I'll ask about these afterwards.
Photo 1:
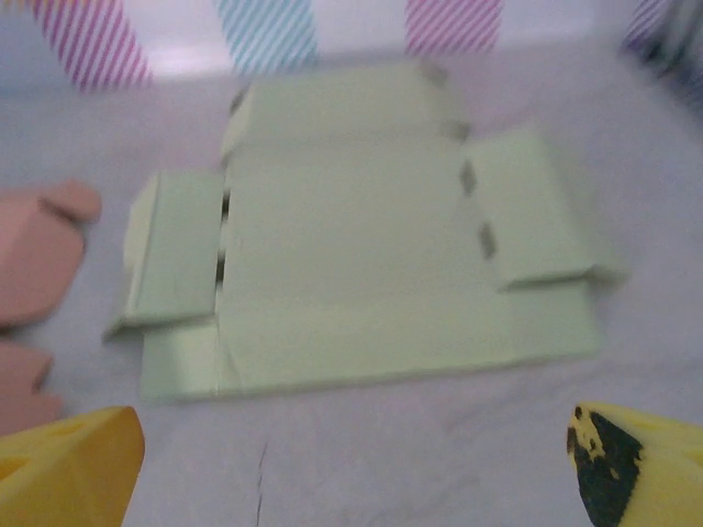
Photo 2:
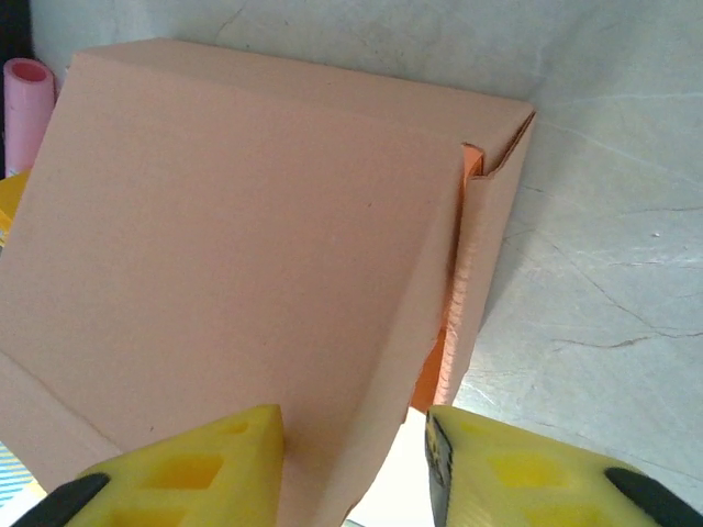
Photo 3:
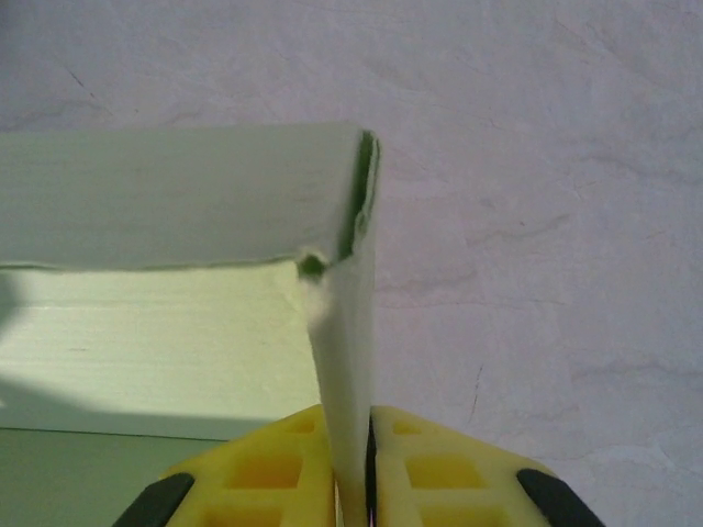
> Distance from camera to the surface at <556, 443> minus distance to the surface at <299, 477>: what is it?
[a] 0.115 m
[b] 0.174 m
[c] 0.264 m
[c]
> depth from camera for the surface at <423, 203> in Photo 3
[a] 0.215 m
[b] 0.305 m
[b]
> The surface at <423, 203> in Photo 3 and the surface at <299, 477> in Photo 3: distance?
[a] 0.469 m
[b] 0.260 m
[b]
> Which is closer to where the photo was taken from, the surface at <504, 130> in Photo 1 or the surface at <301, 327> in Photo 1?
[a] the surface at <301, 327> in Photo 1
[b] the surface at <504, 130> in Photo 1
[a]
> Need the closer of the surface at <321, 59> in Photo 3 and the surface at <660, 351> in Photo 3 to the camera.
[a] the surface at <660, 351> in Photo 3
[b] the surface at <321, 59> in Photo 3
[b]
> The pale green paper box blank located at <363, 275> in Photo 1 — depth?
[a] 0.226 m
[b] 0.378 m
[a]
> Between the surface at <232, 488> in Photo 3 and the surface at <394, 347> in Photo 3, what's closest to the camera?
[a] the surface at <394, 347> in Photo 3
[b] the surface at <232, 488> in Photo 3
[b]
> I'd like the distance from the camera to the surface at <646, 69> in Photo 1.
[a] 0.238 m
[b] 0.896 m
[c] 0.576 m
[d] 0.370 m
[d]
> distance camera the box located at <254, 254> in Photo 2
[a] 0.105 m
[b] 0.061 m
[a]
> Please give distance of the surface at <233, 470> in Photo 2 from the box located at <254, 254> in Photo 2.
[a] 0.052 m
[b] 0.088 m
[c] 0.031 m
[a]
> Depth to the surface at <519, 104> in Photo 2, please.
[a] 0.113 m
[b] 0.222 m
[a]
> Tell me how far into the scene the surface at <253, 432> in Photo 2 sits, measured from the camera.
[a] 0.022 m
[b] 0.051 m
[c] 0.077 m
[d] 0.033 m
[c]
